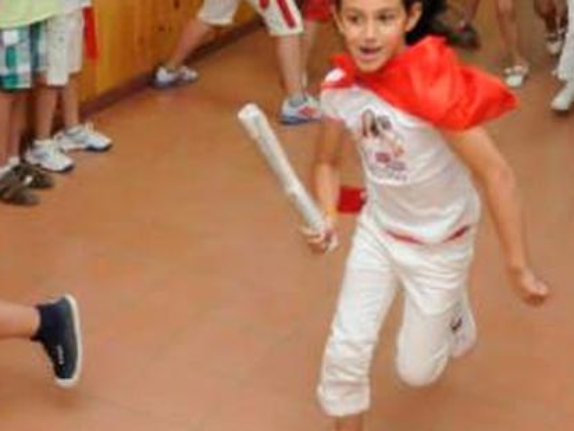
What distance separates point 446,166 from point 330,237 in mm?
287

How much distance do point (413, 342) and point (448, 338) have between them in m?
0.09

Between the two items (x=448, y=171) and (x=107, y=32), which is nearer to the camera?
(x=448, y=171)

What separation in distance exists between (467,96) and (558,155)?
2479 mm

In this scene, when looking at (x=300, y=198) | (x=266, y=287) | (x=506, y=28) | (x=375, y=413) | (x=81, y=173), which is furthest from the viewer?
(x=506, y=28)

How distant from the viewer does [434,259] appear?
2632 mm

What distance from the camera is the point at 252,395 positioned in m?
3.20

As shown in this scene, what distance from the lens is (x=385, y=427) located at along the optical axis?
10.2 feet

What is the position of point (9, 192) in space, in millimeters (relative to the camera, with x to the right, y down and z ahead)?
(-960, -79, 4283)

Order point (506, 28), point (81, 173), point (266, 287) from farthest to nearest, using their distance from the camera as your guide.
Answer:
point (506, 28), point (81, 173), point (266, 287)

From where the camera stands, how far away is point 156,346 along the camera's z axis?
3410 mm

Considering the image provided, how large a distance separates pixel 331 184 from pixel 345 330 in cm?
31

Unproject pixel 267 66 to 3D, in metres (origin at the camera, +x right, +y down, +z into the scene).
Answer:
(-0.09, -0.70, 5.85)

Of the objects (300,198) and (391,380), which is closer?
(300,198)

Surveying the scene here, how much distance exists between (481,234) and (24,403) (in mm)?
1697

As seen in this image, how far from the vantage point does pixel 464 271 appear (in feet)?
8.82

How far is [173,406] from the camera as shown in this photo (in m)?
3.14

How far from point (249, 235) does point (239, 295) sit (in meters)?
0.43

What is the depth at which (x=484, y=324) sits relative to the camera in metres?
3.58

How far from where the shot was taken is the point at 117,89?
5266 mm

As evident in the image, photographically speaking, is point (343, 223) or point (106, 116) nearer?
point (343, 223)

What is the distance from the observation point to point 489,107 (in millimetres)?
2473

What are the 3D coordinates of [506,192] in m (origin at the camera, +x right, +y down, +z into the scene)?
(0.43, -0.05, 2.49)
